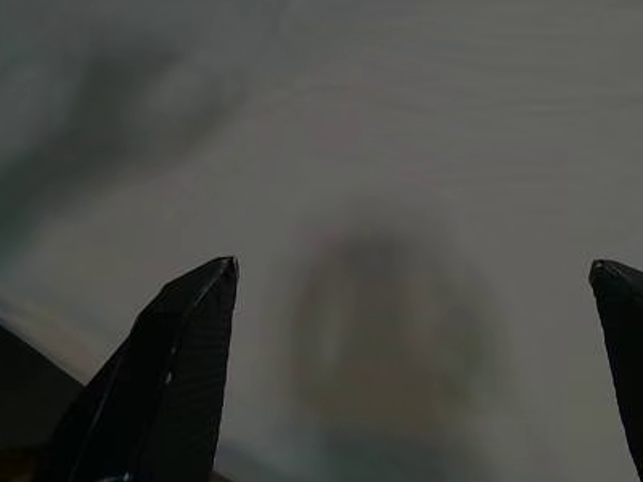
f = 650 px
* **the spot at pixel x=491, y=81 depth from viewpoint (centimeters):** 34.4
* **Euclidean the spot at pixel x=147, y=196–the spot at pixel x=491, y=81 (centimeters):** 21.2
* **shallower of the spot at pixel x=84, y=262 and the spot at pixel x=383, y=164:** spot at pixel x=383, y=164
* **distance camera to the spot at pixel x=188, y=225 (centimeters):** 37.5
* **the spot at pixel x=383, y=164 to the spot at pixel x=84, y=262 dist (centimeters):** 18.8
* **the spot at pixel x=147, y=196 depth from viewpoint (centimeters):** 39.7
